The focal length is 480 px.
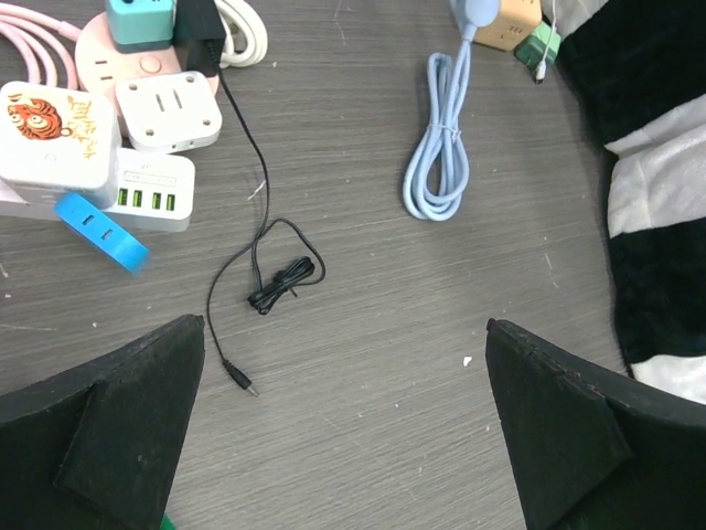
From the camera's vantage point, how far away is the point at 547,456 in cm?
10.3

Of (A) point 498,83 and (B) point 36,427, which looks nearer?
(B) point 36,427

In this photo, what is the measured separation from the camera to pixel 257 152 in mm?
368

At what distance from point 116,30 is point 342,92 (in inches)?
7.78

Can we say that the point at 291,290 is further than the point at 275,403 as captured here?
Yes

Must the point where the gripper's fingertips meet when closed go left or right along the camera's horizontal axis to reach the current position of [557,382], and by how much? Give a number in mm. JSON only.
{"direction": "right", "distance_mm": 45}

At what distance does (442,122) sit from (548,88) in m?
0.20

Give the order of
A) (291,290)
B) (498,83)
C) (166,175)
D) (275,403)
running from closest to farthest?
(166,175) → (275,403) → (291,290) → (498,83)

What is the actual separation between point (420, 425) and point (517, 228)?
0.23 meters

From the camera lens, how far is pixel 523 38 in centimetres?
52.6

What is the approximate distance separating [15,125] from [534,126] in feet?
1.61

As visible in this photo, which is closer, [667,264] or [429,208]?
[429,208]

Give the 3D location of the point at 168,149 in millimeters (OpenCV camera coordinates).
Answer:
(-131, -82, 337)

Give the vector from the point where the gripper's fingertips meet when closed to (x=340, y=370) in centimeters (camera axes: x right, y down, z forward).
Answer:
(-0.8, 6.7, 24.0)

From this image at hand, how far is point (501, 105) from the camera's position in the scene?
1.737 ft

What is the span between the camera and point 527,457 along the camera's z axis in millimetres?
114

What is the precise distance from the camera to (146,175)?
33.3 cm

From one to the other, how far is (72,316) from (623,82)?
0.58 meters

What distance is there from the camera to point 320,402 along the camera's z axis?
37.7 cm

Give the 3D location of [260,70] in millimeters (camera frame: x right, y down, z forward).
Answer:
(-82, -173, 423)

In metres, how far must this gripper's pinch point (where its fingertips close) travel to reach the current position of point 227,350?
0.23

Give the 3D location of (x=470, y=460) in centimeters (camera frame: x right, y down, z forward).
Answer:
(10.3, 17.2, 41.6)

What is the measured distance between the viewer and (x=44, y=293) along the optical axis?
0.32m

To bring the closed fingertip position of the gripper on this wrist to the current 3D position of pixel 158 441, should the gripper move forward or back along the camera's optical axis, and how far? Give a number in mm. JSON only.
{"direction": "back", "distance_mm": 37}

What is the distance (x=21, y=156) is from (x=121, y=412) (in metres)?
0.23

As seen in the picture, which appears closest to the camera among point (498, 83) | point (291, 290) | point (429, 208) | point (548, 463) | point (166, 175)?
point (548, 463)

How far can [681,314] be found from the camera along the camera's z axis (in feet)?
1.60
